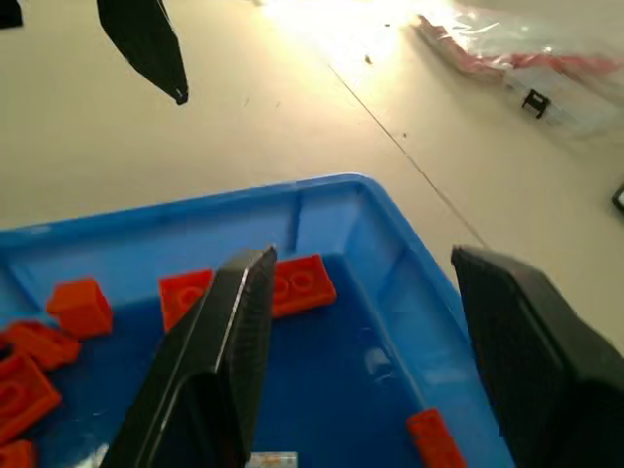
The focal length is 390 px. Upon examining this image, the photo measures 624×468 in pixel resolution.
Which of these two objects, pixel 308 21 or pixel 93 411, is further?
pixel 308 21

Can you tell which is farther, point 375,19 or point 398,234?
point 375,19

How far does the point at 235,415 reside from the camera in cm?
6.3

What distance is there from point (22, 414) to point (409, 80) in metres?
0.442

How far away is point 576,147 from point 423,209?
0.685ft

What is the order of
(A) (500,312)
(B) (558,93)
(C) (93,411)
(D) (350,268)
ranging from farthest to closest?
(B) (558,93) → (D) (350,268) → (C) (93,411) → (A) (500,312)

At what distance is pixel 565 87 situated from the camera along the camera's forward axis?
441 mm

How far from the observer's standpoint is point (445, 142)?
35.9cm

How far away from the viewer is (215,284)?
7.4 centimetres

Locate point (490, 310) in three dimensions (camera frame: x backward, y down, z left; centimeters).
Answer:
(-7.9, 1.6, -3.8)

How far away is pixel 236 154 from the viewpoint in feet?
1.036

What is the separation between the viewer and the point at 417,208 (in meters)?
0.295

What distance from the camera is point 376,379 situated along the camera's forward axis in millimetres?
199

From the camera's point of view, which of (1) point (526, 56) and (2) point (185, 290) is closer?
(2) point (185, 290)

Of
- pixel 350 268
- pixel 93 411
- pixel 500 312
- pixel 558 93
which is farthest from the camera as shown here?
pixel 558 93

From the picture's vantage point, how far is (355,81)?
1.379 ft

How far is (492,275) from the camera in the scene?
7.8 cm

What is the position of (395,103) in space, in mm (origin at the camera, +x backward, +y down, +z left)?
(-398, -135, -91)

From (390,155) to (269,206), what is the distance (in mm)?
164

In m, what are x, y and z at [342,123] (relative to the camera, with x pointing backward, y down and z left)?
(-0.363, -0.104, -0.034)

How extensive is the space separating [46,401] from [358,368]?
146 mm

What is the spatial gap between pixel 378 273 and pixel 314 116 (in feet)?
0.659

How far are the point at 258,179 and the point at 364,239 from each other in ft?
0.353
